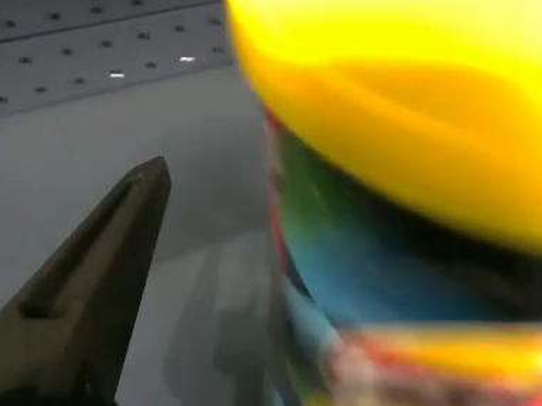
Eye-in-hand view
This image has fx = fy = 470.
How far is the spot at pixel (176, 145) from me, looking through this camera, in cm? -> 30.7 cm.
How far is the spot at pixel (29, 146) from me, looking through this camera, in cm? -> 30.7 cm.
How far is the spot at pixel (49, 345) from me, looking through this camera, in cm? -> 7.7 cm.
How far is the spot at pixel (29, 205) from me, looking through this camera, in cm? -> 27.9 cm.
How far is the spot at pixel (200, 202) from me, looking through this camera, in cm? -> 28.0 cm.
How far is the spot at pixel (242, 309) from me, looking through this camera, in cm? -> 23.7 cm.
